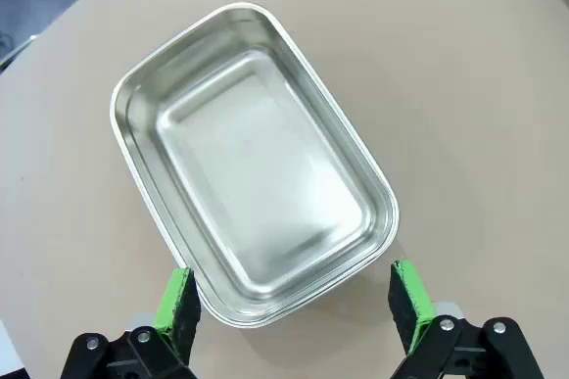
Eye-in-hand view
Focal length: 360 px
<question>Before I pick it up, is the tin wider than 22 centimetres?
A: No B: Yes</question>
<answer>A</answer>
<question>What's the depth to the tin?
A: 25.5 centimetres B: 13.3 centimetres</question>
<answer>A</answer>
